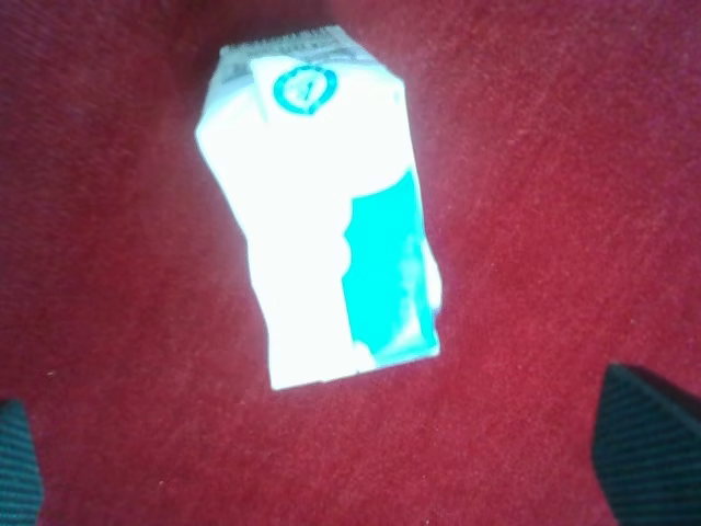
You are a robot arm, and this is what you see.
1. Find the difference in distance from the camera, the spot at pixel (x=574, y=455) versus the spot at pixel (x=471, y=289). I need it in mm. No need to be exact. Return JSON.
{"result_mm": 47}
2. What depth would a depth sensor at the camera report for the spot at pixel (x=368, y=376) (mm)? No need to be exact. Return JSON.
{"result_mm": 287}
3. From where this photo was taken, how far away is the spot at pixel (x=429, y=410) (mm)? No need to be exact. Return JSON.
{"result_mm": 299}
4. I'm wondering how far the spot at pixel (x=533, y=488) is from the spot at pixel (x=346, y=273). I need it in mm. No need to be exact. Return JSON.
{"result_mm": 224}
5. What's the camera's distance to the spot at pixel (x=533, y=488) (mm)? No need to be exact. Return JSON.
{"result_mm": 328}
